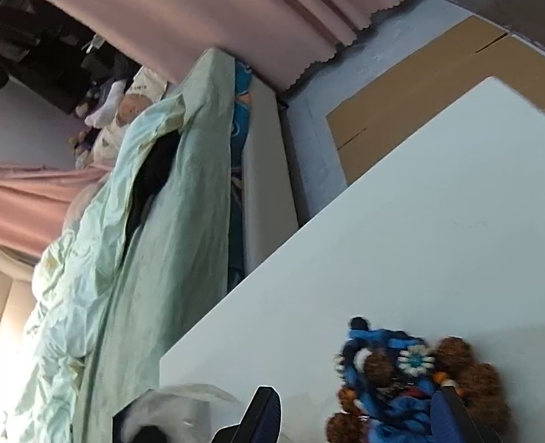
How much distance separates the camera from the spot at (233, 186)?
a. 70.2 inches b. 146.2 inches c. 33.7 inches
c
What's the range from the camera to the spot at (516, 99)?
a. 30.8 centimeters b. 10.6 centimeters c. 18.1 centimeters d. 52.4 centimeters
c
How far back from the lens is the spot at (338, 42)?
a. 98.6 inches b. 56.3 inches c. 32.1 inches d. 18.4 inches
b
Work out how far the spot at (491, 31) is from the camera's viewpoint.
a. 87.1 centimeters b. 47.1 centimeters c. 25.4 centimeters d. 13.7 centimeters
a
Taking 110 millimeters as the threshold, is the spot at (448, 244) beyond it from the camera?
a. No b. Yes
b
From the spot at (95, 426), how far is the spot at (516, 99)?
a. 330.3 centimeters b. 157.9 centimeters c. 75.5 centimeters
c
